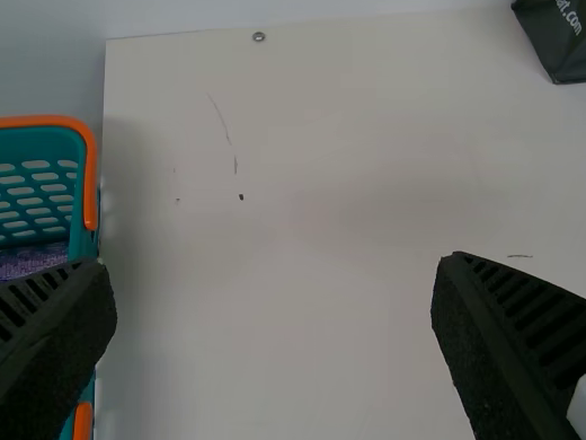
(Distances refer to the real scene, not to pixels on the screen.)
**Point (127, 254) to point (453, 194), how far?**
30.0 cm.

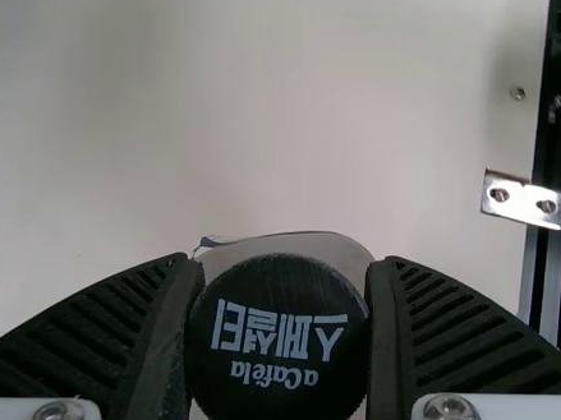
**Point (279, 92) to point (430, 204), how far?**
14.8 cm.

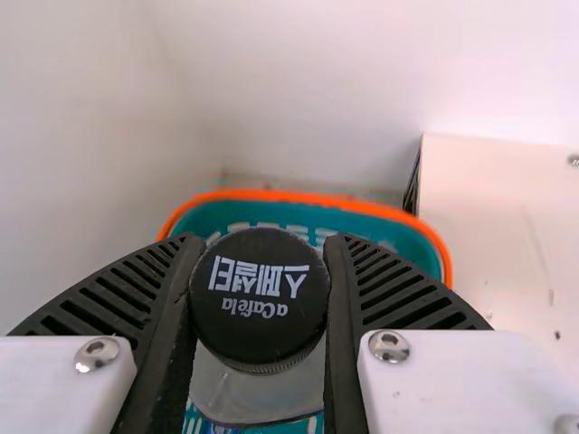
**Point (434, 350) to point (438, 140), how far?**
41.9 cm.

